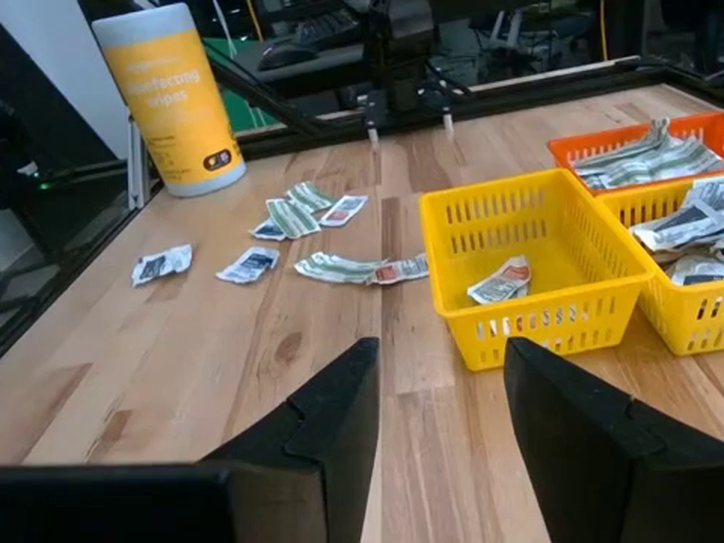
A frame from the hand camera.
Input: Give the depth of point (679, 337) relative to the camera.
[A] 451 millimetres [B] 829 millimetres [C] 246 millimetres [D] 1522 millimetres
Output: [C] 246 millimetres
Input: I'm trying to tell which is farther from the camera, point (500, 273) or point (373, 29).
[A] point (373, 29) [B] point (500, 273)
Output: [A] point (373, 29)
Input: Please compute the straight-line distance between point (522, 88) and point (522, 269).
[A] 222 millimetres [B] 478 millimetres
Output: [B] 478 millimetres
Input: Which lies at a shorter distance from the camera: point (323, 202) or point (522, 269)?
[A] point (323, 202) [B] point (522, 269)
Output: [B] point (522, 269)
